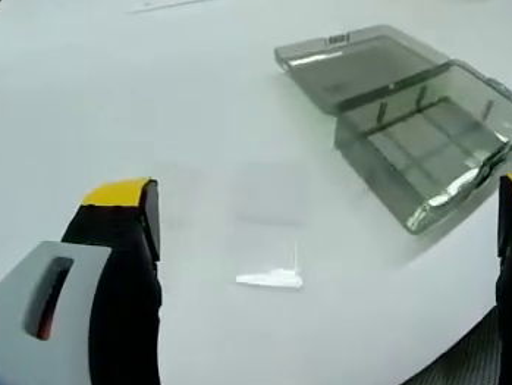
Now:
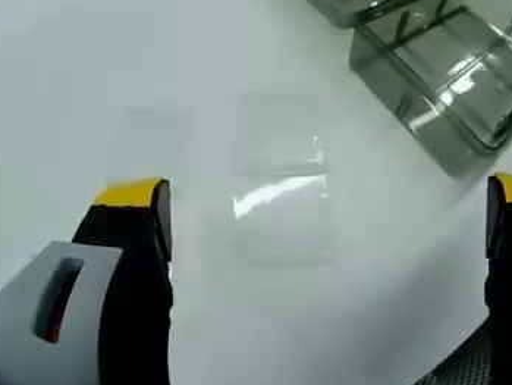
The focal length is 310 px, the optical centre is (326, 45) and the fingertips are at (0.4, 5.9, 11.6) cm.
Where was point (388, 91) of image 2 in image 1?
[364, 168]
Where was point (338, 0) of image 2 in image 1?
[328, 93]
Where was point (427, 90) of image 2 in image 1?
[397, 167]
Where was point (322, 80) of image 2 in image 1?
[309, 157]
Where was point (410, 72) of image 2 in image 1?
[379, 153]
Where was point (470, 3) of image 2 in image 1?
[450, 94]
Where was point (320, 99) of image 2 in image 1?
[306, 172]
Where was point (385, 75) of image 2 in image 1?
[362, 155]
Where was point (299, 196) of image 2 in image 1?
[280, 245]
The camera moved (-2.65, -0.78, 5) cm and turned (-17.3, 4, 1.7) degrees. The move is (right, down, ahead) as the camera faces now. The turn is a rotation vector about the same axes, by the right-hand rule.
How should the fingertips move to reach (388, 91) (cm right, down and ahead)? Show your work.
Same point in image 1: (364, 168)
Lens distortion: small
With the camera's turn undone = (364, 168) rotated by (17.3, -4, -1.7) degrees = (342, 67)
Shift in x = 342 − 388 = -46 px
Pixels from centre = 342 − 326 = 16 px
Depth = (focal length × move right − pixels from centre × move ahead) ÷ shift = (310 × (-2.65) − 16 × 5) ÷ (-46) = (-821.5 − 80) ÷ (-46) = -901.5 ÷ (-46) = 19.6 cm
Right of the camera = (x − centre x) × depth ÷ focal length = (388 − 326) × 19.6 ÷ 310 = 3.9 cm
Down from the camera = (y − centre y) × depth ÷ focal length = (91 − 45) × 19.6 ÷ 310 = 2.9 cm
From the fingertips = (right, down, depth) − fingertips = (3.9, 2.9, 19.6) − (0.4, 5.9, 11.6) = (3.5, -3.0, 8.0) cm
Is that point where the fingertips would close? no
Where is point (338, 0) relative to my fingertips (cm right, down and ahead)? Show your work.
Same point in image 1: (328, 93)
Lens distortion: small
With the camera's turn undone = (328, 93) rotated by (17.3, -4, -1.7) degrees = (306, -1)
Shift in x = 306 − 338 = -32 px
Pixels from centre = 306 − 326 = -20 px
Depth = (focal length × move right − pixels from centre × move ahead) ÷ shift = (310 × (-2.65) − (-20) × 5) ÷ (-32) = (-821.5 − (-100)) ÷ (-32) = -721.5 ÷ (-32) = 22.5 cm
Right of the camera = (x − centre x) × depth ÷ focal length = (338 − 326) × 22.5 ÷ 310 = 0.9 cm
Down from the camera = (y − centre y) × depth ÷ focal length = (0 − 45) × 22.5 ÷ 310 = -3.3 cm
From the fingertips = (right, down, depth) − fingertips = (0.9, -3.3, 22.5) − (0.4, 5.9, 11.6) = (0.5, -9.2, 10.9) cm
Is that point where the fingertips would close? no
